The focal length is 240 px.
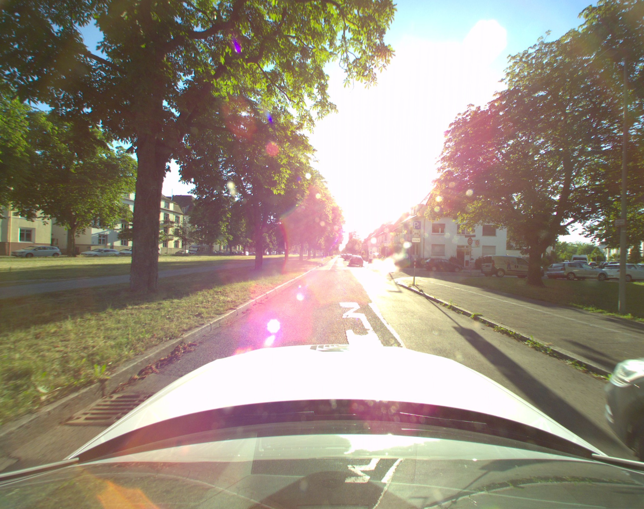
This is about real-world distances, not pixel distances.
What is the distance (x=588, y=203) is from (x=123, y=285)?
16019 millimetres

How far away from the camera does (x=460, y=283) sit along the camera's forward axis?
13.3m

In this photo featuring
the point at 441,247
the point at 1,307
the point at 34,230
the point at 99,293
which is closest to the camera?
the point at 1,307

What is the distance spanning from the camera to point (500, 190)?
35.6 ft

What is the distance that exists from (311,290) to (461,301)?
5.73 m

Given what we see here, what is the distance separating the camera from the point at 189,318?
517cm

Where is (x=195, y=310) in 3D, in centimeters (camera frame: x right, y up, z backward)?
(-312, -134, -574)

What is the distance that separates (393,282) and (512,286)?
18.6ft

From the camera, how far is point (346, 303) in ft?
25.3

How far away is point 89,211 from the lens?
28384 mm

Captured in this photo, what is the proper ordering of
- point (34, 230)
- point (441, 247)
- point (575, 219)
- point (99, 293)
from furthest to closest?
point (34, 230) > point (441, 247) > point (575, 219) > point (99, 293)

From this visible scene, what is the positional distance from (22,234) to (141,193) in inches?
1794

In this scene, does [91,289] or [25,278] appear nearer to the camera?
[91,289]

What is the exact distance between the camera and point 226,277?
12.3 metres

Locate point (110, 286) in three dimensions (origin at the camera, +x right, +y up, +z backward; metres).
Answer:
(-7.15, -1.11, -7.98)

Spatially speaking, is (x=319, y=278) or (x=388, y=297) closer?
(x=388, y=297)

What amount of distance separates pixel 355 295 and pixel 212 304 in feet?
16.3

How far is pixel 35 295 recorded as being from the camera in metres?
6.46

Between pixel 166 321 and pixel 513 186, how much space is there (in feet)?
46.3

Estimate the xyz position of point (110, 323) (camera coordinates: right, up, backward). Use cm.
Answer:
(-400, -129, -447)

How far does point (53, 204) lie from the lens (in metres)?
24.4

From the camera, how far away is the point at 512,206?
1336 centimetres

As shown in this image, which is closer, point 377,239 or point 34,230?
point 34,230
